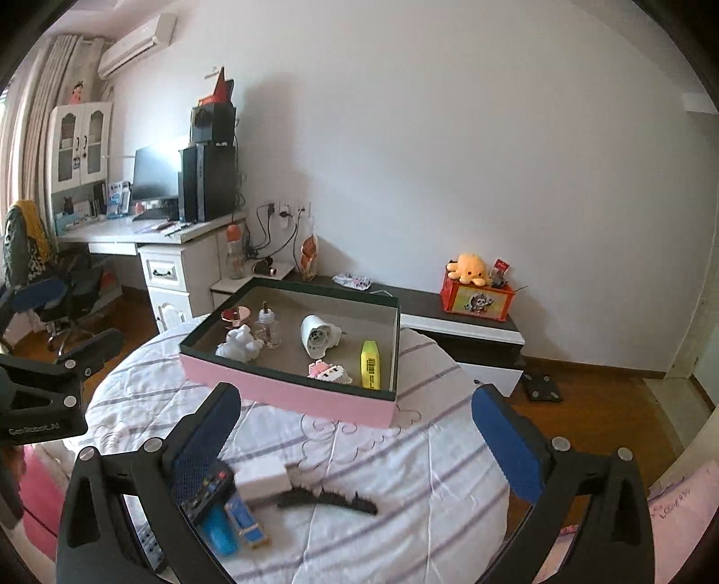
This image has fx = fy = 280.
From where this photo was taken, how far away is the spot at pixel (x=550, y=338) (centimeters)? Estimated at 142.4 cm.
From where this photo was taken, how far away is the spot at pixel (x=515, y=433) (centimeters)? Estimated at 7.0 cm.
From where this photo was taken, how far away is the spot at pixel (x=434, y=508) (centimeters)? Estimated at 20.6 cm.
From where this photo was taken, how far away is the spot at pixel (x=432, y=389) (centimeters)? Estimated at 36.0 cm.
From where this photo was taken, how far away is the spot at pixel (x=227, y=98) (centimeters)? Estimated at 95.3 cm.
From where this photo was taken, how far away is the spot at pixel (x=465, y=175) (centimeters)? Estimated at 114.3 cm.
